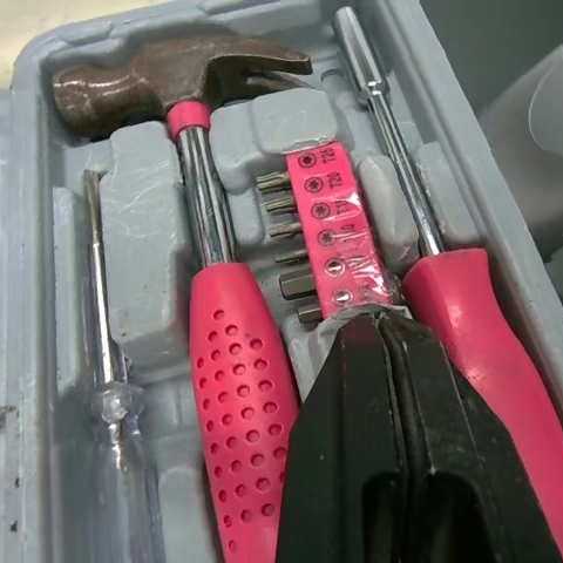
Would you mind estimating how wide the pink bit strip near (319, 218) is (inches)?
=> 0.6 in
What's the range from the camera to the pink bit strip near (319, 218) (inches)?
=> 4.4 in
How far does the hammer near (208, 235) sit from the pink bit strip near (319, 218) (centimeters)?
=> 2.8 cm
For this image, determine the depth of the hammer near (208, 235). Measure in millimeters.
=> 114 mm
